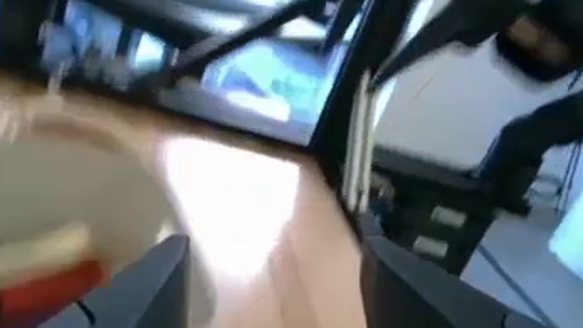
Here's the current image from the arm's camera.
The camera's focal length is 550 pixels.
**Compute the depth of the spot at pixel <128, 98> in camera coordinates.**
I'd say 584 millimeters.

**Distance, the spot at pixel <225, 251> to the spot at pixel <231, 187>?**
Straight line: 109 millimeters.

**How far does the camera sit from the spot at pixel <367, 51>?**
Maybe 603 millimeters.

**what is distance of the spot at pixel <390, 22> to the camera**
592 millimeters from the camera.

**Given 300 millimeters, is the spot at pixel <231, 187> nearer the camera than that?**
Nope

